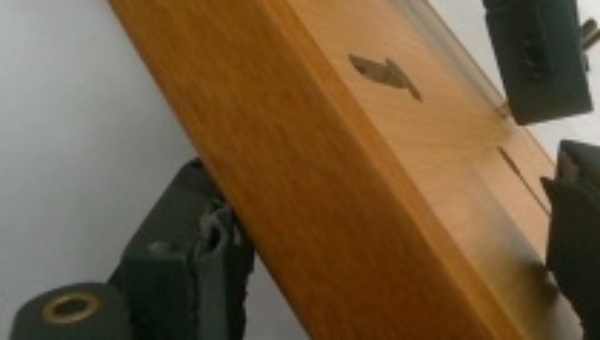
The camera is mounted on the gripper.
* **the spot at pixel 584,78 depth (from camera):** 17.5 centimeters
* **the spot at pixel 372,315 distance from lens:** 7.3 centimeters
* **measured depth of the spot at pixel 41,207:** 17.0 centimeters
